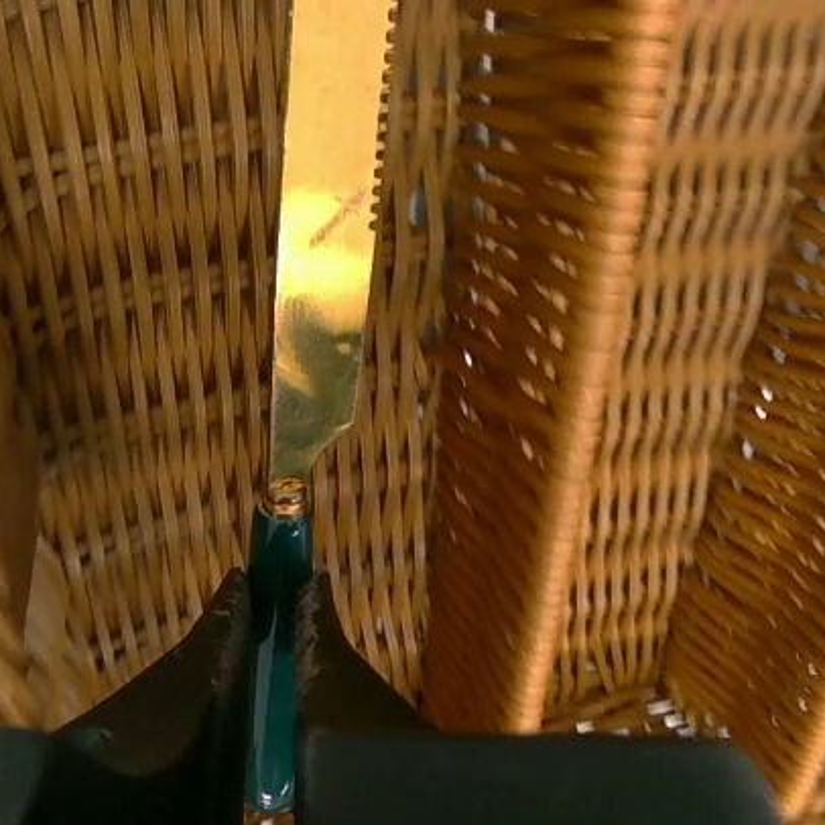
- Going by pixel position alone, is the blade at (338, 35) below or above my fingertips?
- above
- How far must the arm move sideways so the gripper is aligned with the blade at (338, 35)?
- 0.9 cm to the right
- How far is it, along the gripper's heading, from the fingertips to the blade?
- 2.3 cm
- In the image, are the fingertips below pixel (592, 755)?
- no
